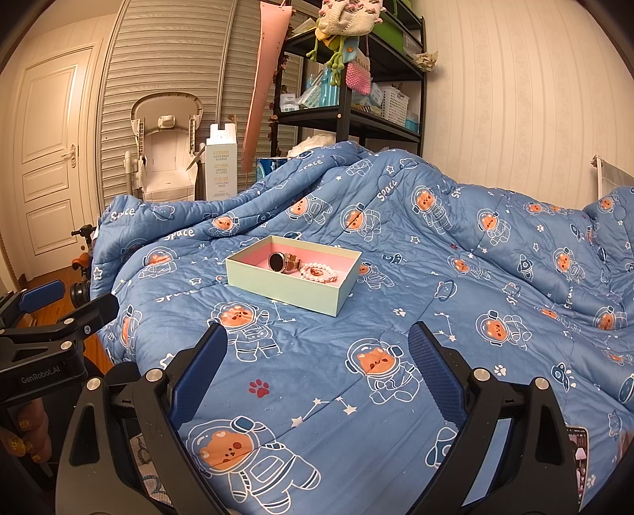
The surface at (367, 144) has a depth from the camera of 1.62 m.
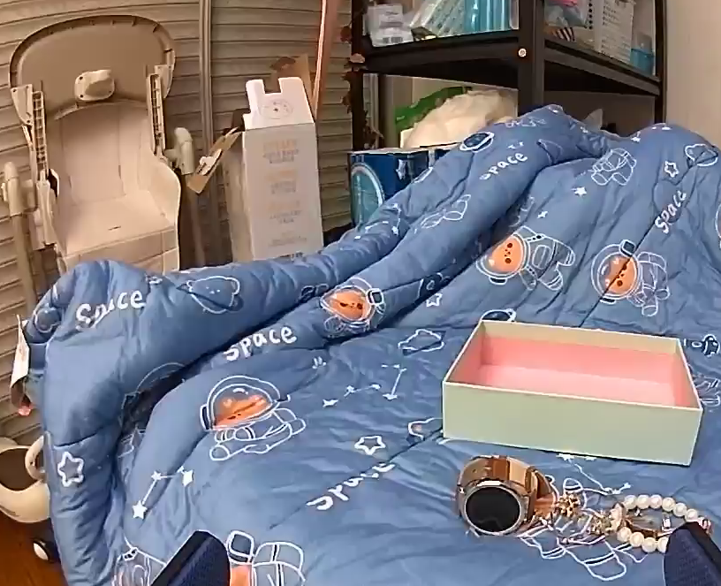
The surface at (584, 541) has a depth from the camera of 0.28 m.
